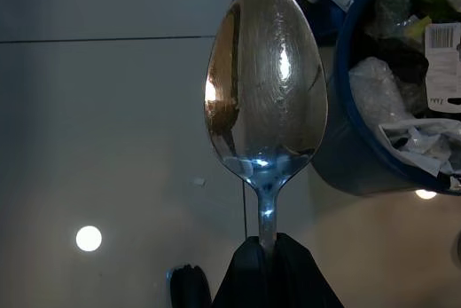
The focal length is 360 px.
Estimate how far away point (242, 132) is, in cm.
12.1
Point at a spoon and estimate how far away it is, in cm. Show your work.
Position in the image: (265, 86)
Edge pixels: (206, 122), (325, 122)
Apparent size = 325 - 206 = 119 px
True size: about 4.1 cm
Depth = focal length * true size / apparent size = 360 * 4.1 / 119 = 12.4 cm
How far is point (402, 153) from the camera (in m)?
0.372
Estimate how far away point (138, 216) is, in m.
0.635
